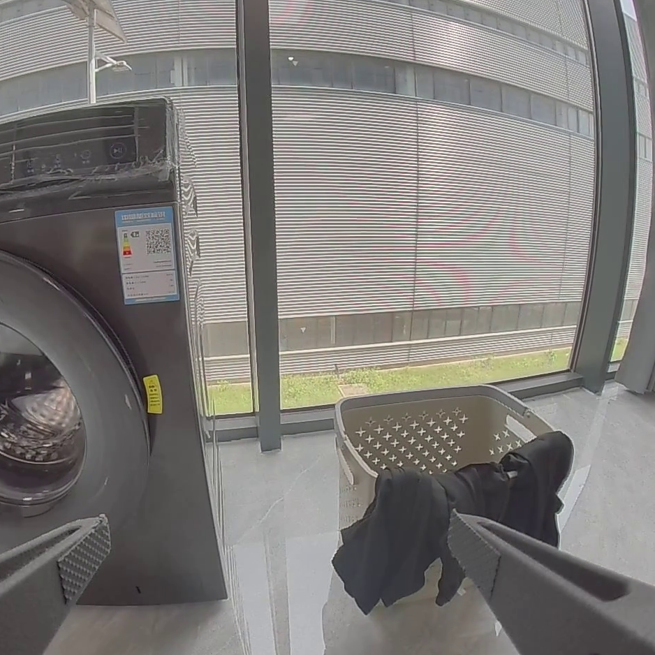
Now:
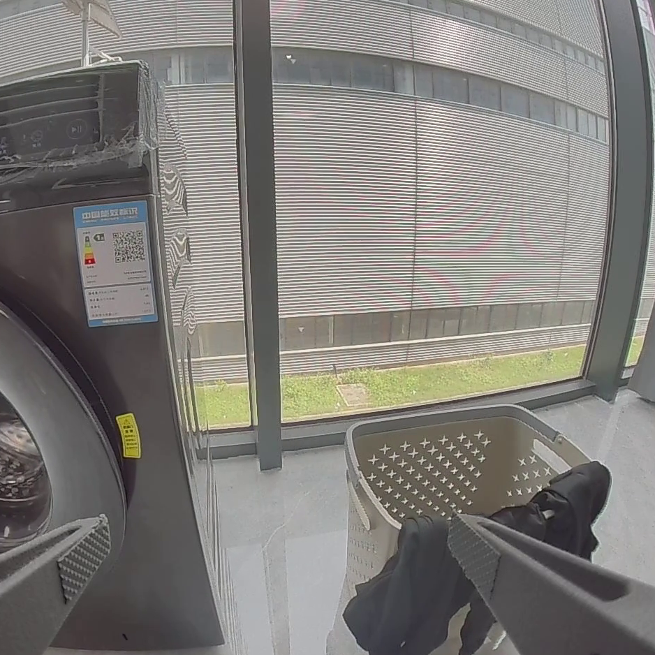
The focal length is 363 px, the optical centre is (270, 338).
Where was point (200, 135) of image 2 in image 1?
[204, 135]
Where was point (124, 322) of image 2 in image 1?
[153, 300]
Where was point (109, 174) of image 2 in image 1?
[143, 186]
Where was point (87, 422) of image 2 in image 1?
[123, 380]
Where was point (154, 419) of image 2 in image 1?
[174, 381]
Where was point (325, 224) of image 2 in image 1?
[328, 223]
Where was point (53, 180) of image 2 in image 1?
[99, 189]
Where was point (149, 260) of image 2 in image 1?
[173, 252]
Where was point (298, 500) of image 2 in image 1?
[296, 477]
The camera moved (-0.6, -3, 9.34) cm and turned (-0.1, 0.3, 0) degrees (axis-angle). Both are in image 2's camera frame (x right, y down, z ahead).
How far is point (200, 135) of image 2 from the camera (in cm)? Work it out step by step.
In image 1: (204, 135)
Lens distortion: too large to triangulate
Estimated depth ≈ 84.7 cm
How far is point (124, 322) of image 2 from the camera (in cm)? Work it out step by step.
In image 1: (153, 300)
Lens distortion: small
With the camera's turn undone = (153, 300) rotated by (0.1, -0.3, 0) degrees = (151, 299)
Disparity in x = 151 − 124 = 27 px
Pixels from centre = 151 − 270 = -119 px
Depth = (focal length × move right − pixels from centre × move ahead) ÷ disparity = (363 × (-0.6) − (-119) × 9.34) ÷ 27 = (-217.8 − (-1111.46)) ÷ 27 = 893.66 ÷ 27 = 33.1 cm
